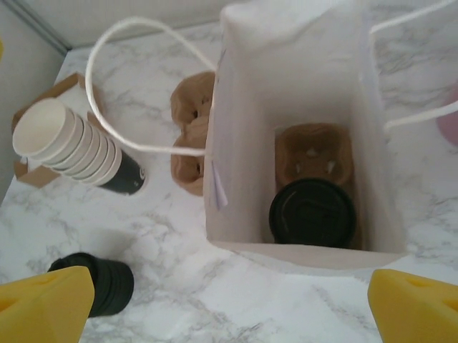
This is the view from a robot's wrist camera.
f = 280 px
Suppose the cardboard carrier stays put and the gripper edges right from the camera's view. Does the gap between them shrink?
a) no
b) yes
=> b
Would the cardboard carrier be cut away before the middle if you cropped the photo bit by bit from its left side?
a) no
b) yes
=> a
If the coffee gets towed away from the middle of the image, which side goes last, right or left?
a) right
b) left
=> b
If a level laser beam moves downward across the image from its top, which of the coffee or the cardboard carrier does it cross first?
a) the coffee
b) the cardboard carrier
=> b
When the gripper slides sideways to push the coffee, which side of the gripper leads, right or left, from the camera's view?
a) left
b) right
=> b
